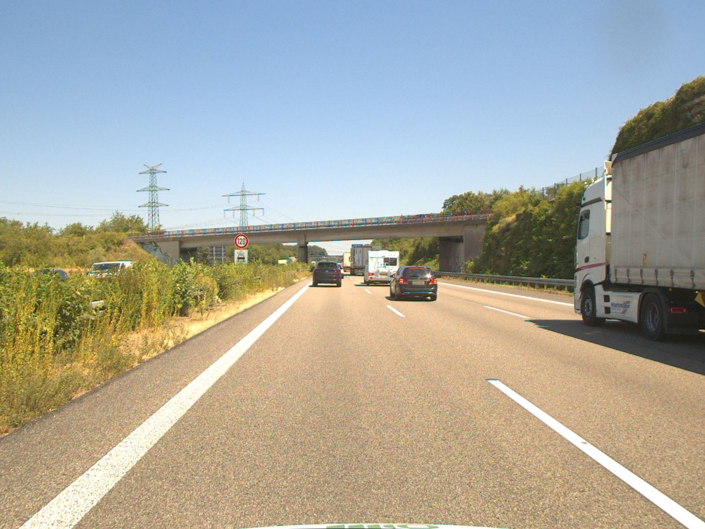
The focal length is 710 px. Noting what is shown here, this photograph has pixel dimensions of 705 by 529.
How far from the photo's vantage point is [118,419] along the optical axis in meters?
6.91

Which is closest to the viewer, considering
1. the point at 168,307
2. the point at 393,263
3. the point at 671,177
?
the point at 671,177

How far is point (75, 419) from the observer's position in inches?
273

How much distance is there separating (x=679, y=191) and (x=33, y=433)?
1242 centimetres

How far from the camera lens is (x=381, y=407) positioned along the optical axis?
7.91 m

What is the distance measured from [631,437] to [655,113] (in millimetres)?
49254

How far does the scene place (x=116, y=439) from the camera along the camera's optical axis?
621cm

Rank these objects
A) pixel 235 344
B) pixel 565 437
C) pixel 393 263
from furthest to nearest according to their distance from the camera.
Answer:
pixel 393 263 > pixel 235 344 > pixel 565 437

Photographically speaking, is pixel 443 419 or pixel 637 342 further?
pixel 637 342

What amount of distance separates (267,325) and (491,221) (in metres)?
63.2

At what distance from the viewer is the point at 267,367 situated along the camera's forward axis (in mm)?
10429

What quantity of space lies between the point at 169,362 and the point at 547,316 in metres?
13.7

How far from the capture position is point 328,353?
12301 millimetres

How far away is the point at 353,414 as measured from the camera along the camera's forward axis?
7316 millimetres

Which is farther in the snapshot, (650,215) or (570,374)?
(650,215)

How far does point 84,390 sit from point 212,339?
19.4ft

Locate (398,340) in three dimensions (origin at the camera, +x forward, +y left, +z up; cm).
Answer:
(1450, -93, -147)

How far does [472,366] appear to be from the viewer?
10831 millimetres

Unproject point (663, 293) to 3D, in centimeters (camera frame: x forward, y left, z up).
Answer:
(1489, -648, -57)

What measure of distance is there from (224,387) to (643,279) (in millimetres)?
10582

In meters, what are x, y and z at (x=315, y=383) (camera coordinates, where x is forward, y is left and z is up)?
(9.14, 0.48, -1.46)

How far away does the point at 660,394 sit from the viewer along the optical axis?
866 centimetres

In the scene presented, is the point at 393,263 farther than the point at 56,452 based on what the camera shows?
Yes
